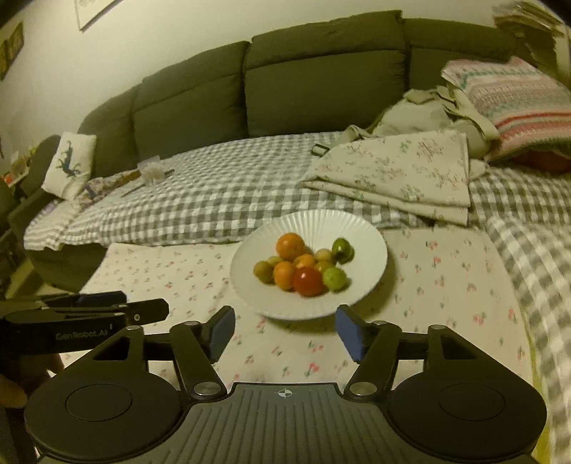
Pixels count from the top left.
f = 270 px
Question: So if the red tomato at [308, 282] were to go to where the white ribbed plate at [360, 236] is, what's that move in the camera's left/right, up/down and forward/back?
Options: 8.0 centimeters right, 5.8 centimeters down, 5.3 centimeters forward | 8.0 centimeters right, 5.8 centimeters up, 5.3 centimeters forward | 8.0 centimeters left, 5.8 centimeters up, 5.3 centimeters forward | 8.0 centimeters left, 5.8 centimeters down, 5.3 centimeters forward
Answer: 8.0 centimeters right, 5.8 centimeters up, 5.3 centimeters forward

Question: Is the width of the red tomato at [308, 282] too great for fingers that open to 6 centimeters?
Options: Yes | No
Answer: No

